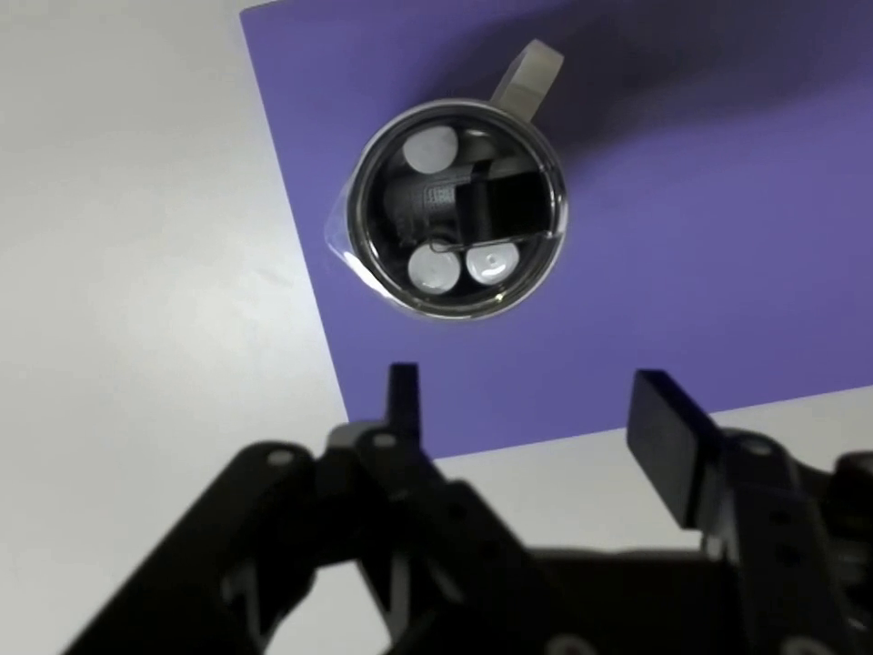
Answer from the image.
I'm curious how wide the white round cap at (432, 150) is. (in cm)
2.1 cm

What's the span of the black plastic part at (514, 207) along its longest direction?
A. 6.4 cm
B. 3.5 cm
B

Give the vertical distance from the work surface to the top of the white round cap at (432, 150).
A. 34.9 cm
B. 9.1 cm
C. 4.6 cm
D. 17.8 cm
B

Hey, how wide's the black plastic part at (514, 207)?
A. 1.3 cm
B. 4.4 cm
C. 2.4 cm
C

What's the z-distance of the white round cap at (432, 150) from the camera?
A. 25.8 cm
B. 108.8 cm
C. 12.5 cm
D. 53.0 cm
A

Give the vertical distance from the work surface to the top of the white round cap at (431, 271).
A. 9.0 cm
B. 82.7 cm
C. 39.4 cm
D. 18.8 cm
A

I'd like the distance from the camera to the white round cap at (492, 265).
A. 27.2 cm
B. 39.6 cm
A

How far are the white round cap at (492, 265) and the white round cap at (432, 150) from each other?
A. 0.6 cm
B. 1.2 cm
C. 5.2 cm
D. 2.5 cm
C

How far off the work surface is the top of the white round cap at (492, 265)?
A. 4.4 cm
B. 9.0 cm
B

